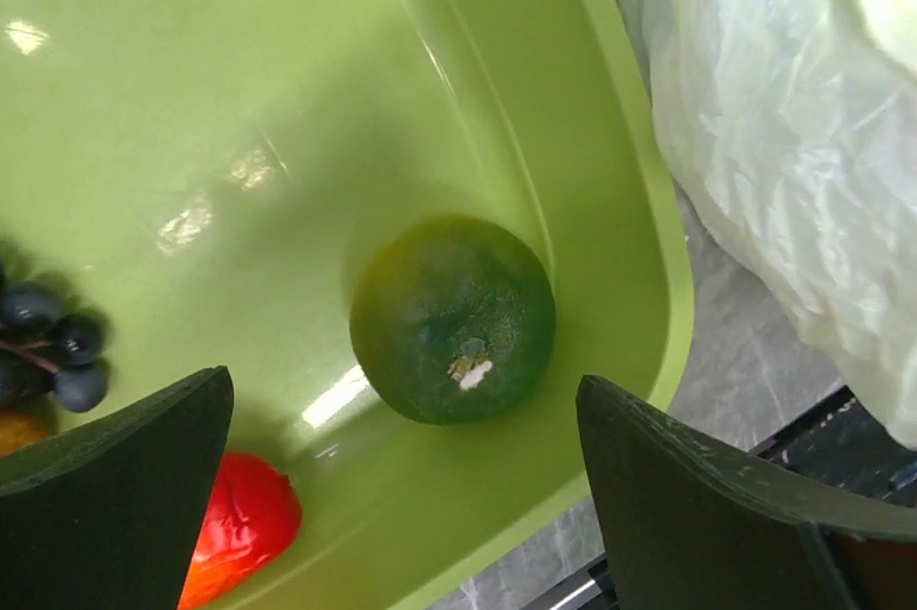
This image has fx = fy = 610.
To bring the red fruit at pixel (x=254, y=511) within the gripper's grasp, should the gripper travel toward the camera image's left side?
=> yes
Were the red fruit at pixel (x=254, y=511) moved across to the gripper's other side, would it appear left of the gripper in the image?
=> no
